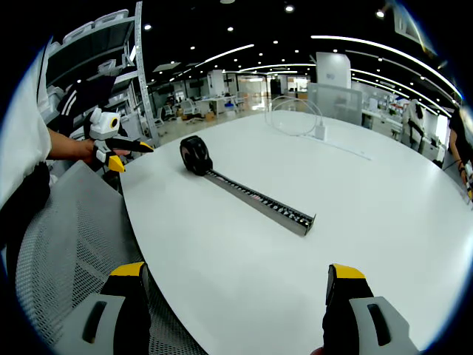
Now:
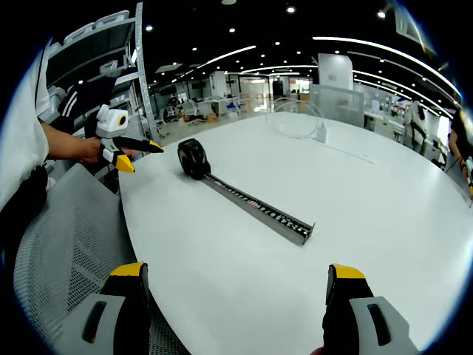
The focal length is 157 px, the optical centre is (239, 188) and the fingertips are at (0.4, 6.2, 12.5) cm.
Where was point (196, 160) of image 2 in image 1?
[199, 156]
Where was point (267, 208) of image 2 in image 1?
[270, 201]
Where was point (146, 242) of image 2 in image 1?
[148, 239]
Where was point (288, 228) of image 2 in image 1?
[290, 219]
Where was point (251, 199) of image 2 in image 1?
[254, 193]
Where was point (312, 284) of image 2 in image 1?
[312, 281]
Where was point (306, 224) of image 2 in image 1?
[307, 215]
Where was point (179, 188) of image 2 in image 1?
[181, 184]
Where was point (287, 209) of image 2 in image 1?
[289, 203]
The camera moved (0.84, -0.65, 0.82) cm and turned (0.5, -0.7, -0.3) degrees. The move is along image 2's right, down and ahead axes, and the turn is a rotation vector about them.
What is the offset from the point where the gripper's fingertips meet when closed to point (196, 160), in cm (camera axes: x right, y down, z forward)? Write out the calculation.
Match in image 1: (199, 156)
Lens distortion: small
Without the rotation = (199, 156) rotated by (-0.5, 0.7, 0.3) degrees = (201, 157)
Shift in x = 201 - 196 = 5 px, too small to triangulate
Depth by eye ~ 32.9 cm
Right of the camera ~ -9.4 cm
Down from the camera ~ -6.1 cm
From the fingertips = (right, down, depth) - fingertips = (-9.4, -6.1, 32.9) - (0.4, 6.2, 12.5) = (-9.8, -12.3, 20.4) cm
Between the fingers? no
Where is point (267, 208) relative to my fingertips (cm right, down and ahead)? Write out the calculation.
Match in image 1: (270, 201)
Lens distortion: small
Without the rotation = (270, 201) rotated by (-0.5, 0.7, 0.3) degrees = (272, 203)
Shift in x = 272 - 267 = 5 px, too small to triangulate
Depth by eye ~ 23.5 cm
Right of the camera ~ 4.4 cm
Down from the camera ~ 3.0 cm
From the fingertips = (right, down, depth) - fingertips = (4.4, 3.0, 23.5) - (0.4, 6.2, 12.5) = (4.0, -3.2, 11.0) cm
Between the fingers? no
